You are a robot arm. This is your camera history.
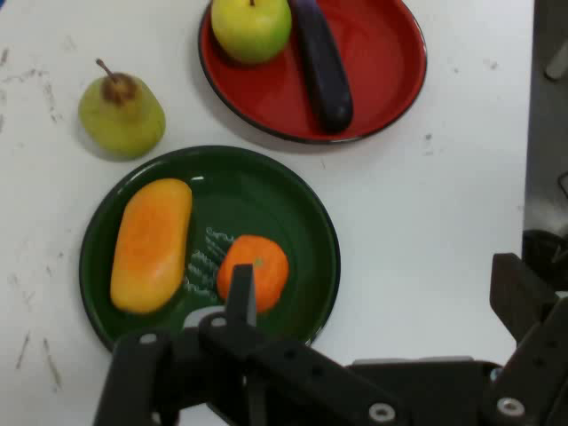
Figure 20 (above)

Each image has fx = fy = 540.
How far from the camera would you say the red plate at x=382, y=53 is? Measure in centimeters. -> 60.4 centimetres
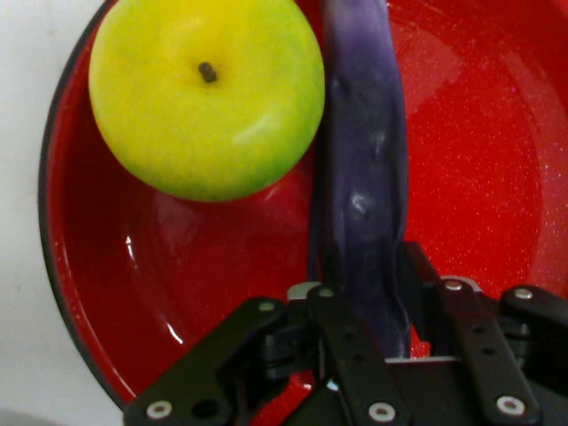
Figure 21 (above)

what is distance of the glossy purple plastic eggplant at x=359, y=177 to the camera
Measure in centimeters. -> 18.8 centimetres
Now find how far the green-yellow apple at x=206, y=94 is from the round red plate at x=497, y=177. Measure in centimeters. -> 14.3 centimetres
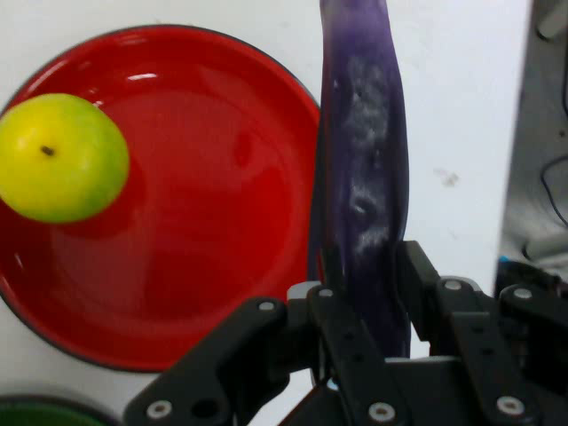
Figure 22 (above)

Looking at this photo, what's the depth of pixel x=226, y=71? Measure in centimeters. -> 40.8 centimetres
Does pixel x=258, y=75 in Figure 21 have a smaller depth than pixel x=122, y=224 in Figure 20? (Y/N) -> Y
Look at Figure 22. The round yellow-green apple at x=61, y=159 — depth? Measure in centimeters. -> 32.3 centimetres
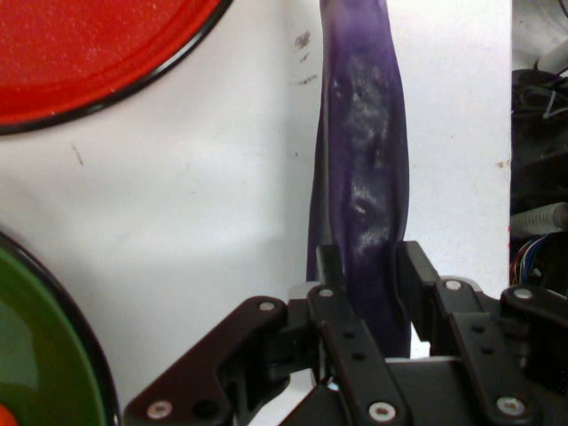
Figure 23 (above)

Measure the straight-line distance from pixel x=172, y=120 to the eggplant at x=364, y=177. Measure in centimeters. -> 11.2 centimetres
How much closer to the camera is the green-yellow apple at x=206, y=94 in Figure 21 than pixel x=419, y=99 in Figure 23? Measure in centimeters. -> 11.1 centimetres
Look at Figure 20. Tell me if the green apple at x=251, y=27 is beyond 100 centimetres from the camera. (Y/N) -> N
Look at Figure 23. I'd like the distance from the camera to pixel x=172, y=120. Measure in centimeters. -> 26.4 centimetres
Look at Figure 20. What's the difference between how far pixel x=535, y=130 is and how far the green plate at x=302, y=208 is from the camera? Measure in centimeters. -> 79.0 centimetres
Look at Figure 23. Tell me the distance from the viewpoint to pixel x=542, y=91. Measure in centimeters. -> 67.1 centimetres
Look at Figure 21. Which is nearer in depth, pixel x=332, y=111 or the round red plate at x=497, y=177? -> Pixel x=332, y=111
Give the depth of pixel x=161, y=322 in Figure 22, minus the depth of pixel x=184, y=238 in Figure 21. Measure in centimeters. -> 13.7 centimetres
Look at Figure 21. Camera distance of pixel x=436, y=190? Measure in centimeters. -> 24.2 centimetres
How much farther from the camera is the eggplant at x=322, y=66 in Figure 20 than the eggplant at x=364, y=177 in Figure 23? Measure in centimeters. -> 34.6 centimetres
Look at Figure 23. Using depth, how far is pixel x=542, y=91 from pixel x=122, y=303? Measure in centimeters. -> 60.6 centimetres
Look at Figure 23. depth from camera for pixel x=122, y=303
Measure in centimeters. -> 25.4 centimetres
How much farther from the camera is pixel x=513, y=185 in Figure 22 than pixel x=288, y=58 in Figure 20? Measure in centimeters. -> 44.2 centimetres
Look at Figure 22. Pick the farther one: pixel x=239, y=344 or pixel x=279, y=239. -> Pixel x=279, y=239
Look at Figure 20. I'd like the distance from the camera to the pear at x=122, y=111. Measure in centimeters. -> 45.7 centimetres
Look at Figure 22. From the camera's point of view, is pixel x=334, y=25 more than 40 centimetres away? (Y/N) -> N
